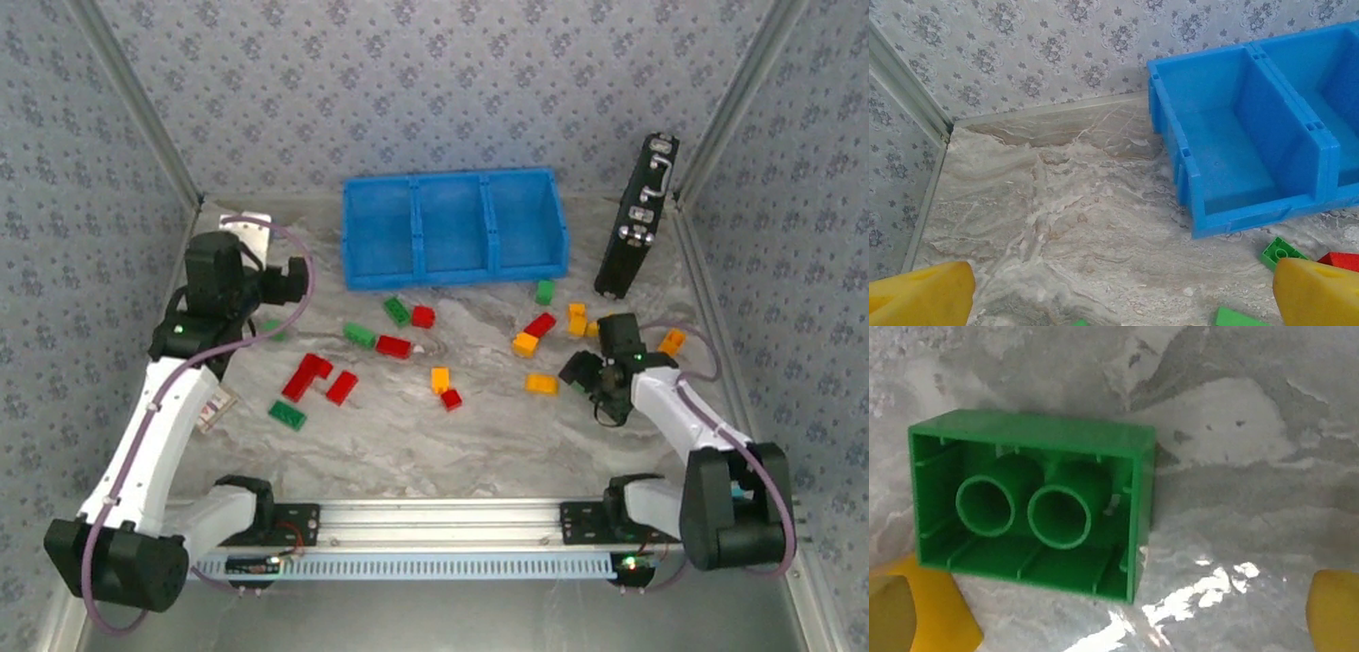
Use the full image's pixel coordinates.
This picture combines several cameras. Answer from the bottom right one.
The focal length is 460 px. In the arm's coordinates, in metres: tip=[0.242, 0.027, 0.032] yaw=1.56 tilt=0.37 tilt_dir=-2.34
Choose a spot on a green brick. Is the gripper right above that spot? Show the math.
Green brick: at (1033, 506)
Going straight down, the gripper lands at: (1117, 585)
Error right in the image: about -0.017 m
Error up in the image: about 0.018 m
Image right, in the arm's axes = (cos(yaw), sin(yaw)) = (cos(1.56), sin(1.56)) = (0.011, 1.000)
Image up, in the arm's axes = (-sin(yaw), cos(yaw)) = (-1.000, 0.011)
Move = error right * image right + error up * image up = -0.017 * (0.011, 1.000) + 0.018 * (-1.000, 0.011) = (-0.018, -0.017) m
Goal = tip + move = (0.242, 0.027) + (-0.018, -0.017) = (0.224, 0.010) m
Distance to move = sqrt((-0.018)^2 + (-0.017)^2) = 0.025 m
Lined up (within 0.02 m)? 0.025 >= 0.02, so no
